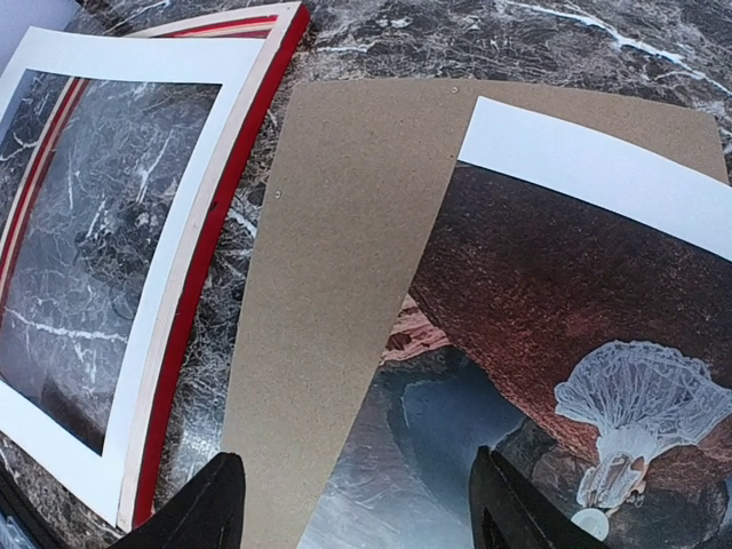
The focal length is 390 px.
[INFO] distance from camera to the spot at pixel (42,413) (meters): 0.27
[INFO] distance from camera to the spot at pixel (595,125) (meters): 0.20
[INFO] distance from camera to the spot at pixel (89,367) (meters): 0.27
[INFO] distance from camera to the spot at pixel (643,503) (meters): 0.15
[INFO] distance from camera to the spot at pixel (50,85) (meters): 0.42
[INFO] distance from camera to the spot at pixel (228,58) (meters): 0.30
